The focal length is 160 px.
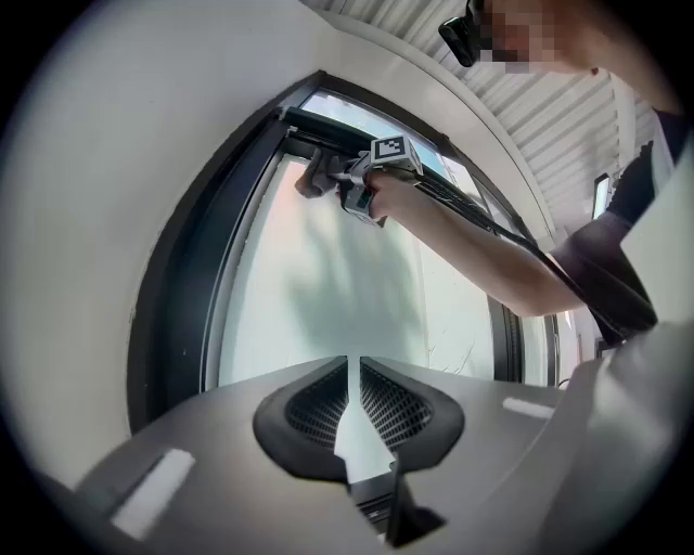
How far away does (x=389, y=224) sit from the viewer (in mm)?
427

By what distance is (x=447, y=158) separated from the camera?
87.3cm

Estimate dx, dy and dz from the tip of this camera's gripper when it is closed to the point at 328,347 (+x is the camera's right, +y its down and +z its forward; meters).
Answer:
(-0.042, 0.069, 0.154)

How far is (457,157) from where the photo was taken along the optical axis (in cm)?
81.1

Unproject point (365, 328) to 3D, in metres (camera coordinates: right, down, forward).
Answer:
(0.034, 0.102, 0.303)

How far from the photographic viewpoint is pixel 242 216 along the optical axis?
0.639ft

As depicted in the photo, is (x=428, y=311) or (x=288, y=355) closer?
(x=288, y=355)

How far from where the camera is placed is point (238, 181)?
0.659 feet

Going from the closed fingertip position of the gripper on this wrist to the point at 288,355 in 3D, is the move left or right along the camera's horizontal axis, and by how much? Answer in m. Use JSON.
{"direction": "left", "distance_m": 0.102}

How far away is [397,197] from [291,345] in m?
0.29

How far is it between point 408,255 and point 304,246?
269 mm

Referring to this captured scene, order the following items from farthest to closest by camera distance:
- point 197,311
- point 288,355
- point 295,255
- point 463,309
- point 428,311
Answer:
point 463,309, point 428,311, point 295,255, point 288,355, point 197,311

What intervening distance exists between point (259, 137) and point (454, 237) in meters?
0.40

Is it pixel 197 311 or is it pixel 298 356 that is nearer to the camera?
pixel 197 311

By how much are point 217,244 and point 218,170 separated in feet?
0.41

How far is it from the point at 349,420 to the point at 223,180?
45.2 cm

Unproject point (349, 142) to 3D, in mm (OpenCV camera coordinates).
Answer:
(3, -330, 340)

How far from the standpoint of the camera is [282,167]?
1.133 feet

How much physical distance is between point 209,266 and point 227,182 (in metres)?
0.14

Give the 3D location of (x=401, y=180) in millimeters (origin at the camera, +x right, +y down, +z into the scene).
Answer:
(92, -165, 252)

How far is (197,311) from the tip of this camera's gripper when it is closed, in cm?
16.9

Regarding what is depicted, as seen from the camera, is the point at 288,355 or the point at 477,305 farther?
the point at 477,305

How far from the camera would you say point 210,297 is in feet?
0.48

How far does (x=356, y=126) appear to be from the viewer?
62.5 cm

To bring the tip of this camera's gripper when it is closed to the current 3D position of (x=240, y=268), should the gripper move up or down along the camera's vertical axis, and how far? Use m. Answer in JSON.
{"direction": "up", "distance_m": 0.066}

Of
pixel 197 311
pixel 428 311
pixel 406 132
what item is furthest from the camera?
pixel 406 132

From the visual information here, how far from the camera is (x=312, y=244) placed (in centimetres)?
31.4
